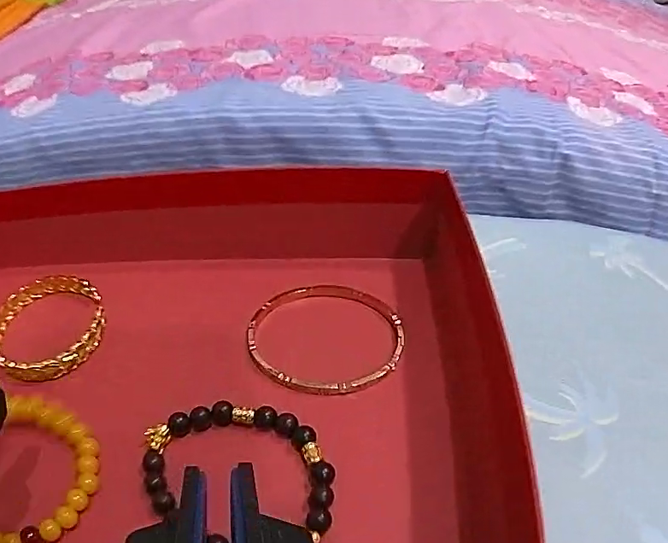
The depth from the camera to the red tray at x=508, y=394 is 13.5 centimeters.
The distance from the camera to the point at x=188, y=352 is 20.4 centimeters.
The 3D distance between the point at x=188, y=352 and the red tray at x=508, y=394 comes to 12.6 centimeters.
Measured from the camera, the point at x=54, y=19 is 54.8 centimeters away.
